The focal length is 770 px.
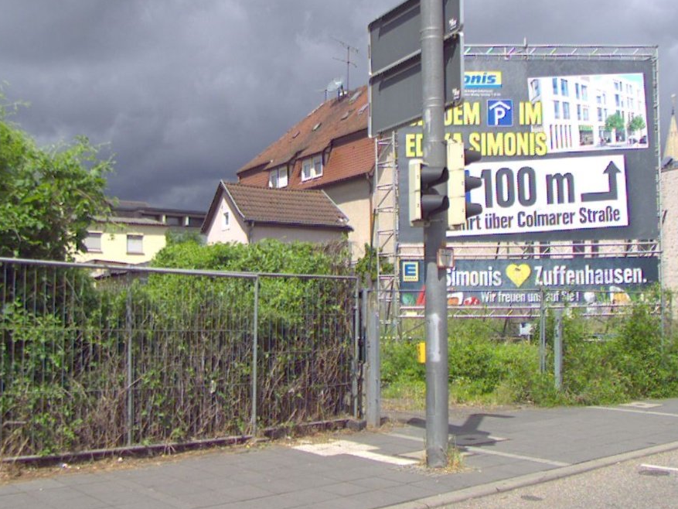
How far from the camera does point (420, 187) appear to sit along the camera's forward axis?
300 inches

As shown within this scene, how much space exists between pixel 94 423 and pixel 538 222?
510 inches

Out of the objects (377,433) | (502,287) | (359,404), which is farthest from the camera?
(502,287)

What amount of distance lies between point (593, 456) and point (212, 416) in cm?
411

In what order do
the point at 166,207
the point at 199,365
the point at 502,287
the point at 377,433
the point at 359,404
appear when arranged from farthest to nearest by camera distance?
the point at 166,207 → the point at 502,287 → the point at 359,404 → the point at 377,433 → the point at 199,365

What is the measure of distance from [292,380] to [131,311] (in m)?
2.53

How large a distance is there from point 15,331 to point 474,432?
5.85 meters

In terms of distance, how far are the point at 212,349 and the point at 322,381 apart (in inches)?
71.3

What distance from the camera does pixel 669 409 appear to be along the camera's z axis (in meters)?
12.8

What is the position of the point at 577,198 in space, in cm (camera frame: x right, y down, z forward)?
(525, -117, 1825)

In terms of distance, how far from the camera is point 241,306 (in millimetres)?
9058

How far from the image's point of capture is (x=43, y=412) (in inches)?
278

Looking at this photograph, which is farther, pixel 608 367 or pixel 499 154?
pixel 499 154

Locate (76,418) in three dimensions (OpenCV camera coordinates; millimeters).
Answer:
(-2604, 1563, 7259)

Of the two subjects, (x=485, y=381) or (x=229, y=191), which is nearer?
(x=485, y=381)

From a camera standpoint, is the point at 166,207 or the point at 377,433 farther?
the point at 166,207

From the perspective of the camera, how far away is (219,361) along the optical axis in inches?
342

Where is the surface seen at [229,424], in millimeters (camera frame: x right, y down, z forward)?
(-1248, 1861, 8560)

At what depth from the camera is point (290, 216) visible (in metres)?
29.6

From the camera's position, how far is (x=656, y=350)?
605 inches

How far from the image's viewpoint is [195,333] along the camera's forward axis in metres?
8.48

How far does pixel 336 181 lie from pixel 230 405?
3145 centimetres

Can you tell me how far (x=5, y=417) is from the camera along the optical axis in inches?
281
